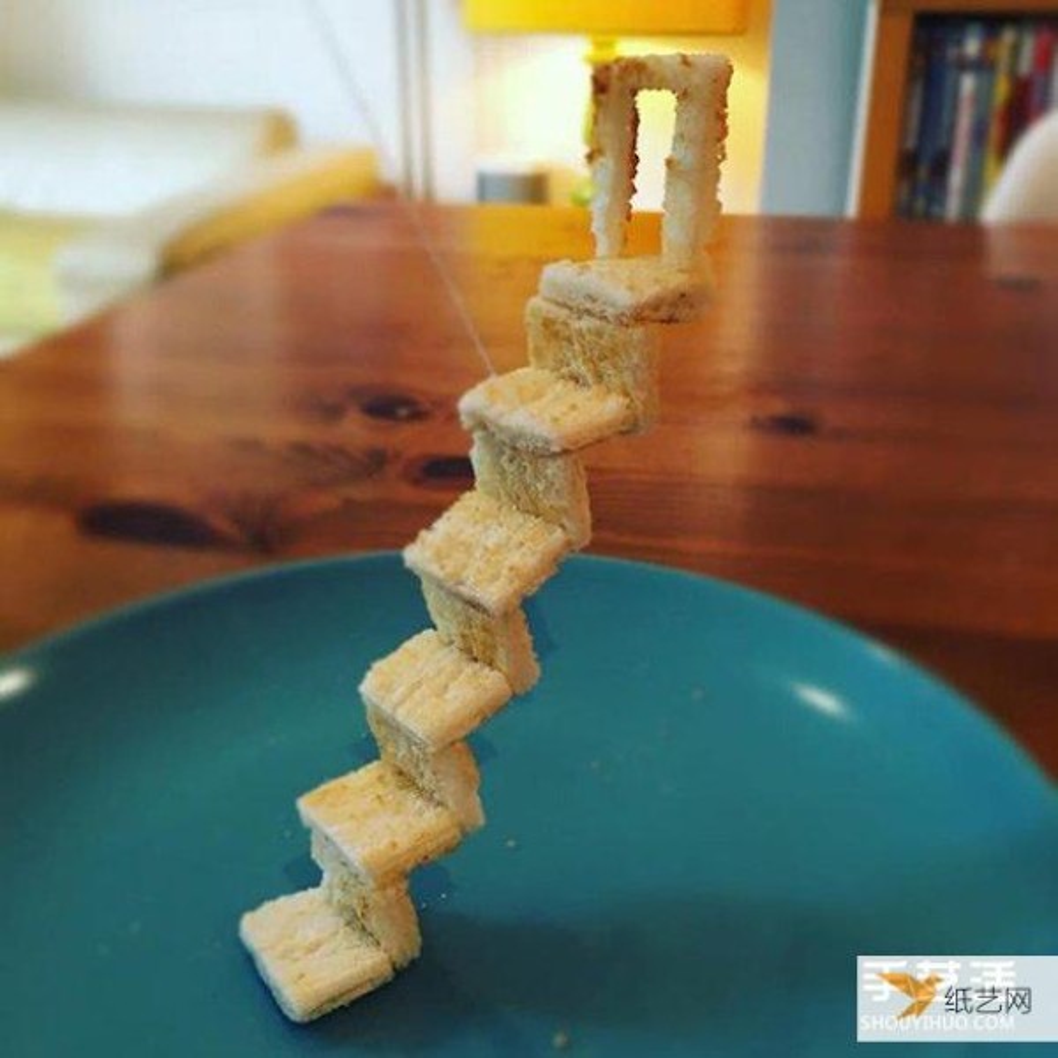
the surface at <588, 274> distance to camera ... 42.1 cm.
the bread step at <628, 290> to the bread staircase sculpture at <501, 549> straight line ... 6.7 cm.
measured distance the surface at <713, 133> to the surface at <831, 745> ... 22.2 cm.
measured depth of the bread step at <628, 290> ... 41.3 cm.
shallower of the surface at <831, 745> and the bread staircase sculpture ... The bread staircase sculpture.
spatial distance the surface at <16, 889> to the surface at <588, 274> ... 21.9 cm.
proximity winner the surface at <713, 133> vs the surface at <16, 889> ... The surface at <713, 133>.
